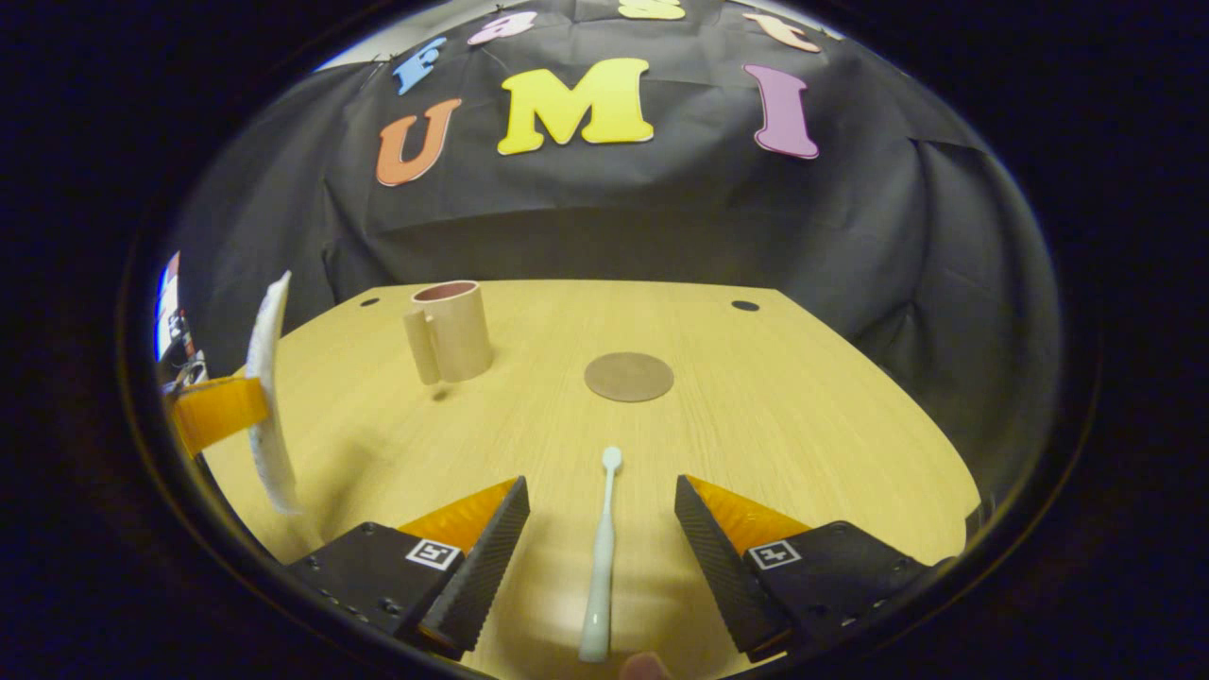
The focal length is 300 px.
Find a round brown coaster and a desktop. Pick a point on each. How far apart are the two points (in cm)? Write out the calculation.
Round brown coaster: pixel (628, 376), depth ~ 30.9 cm
Desktop: pixel (803, 425), depth ~ 22.9 cm
Difference in the image plane ~ 16.6 cm
Depth difference = 30.9 - 22.9 = 8.0 cm
Straight-line distance = sqrt(difference in the image plane**2 + depth difference**2) = sqrt(16.6**2 + 8.0**2) = 18.4 cm
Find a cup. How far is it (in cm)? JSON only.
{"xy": [449, 331], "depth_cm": 26.5}
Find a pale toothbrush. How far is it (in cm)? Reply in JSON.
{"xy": [602, 556], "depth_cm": 12.9}
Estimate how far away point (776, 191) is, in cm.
48.8
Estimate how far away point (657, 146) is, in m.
0.483
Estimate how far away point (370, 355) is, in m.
0.344
